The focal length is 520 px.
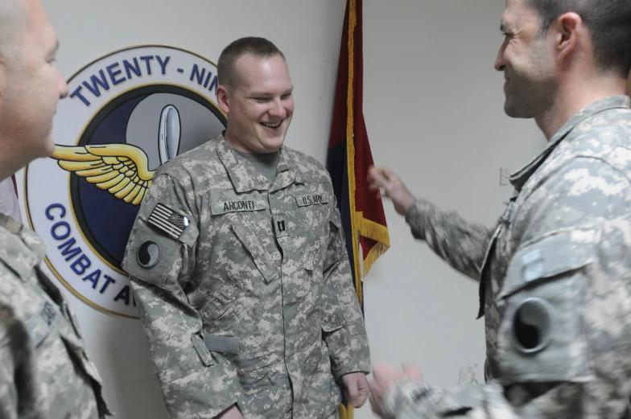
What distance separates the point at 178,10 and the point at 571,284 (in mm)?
1431

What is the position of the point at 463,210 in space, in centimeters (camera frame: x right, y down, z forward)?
(74, 0, 257)

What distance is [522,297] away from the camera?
71 centimetres

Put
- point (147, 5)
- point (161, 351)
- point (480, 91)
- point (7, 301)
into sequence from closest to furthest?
1. point (7, 301)
2. point (161, 351)
3. point (147, 5)
4. point (480, 91)

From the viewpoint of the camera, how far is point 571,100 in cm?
91

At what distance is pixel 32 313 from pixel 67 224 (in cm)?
88

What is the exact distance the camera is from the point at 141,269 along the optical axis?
4.33 feet

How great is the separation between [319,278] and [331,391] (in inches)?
14.0

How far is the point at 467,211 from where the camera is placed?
2588 mm

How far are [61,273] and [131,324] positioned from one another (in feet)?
0.88

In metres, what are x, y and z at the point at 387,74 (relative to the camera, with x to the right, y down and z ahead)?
(0.31, -0.58, 2.22)

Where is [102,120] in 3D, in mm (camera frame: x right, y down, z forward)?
(-626, -263, 1521)

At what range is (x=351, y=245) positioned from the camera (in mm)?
2027

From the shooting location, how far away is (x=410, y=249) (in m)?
2.40

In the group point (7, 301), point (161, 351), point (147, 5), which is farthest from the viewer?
point (147, 5)

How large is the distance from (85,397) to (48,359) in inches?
4.5

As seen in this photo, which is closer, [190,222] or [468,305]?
[190,222]

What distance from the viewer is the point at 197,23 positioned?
5.54 ft

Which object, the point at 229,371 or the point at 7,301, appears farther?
the point at 229,371

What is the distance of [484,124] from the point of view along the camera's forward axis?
2.56m

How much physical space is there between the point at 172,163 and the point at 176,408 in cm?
64

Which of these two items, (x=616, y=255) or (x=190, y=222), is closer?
(x=616, y=255)

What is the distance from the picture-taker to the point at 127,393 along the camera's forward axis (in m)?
1.60
